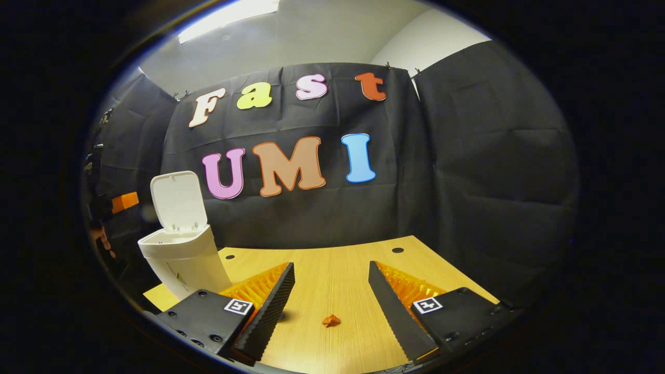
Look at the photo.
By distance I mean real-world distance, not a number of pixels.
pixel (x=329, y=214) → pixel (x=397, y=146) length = 61.0 centimetres.
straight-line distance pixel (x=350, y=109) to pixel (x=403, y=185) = 60.7 centimetres.
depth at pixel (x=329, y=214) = 91.5 centimetres.
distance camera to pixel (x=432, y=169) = 96.0 centimetres.
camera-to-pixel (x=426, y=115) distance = 91.5 centimetres.
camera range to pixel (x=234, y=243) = 87.3 centimetres.
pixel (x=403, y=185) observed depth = 94.4 centimetres.
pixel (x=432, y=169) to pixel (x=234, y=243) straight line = 135.2 centimetres.
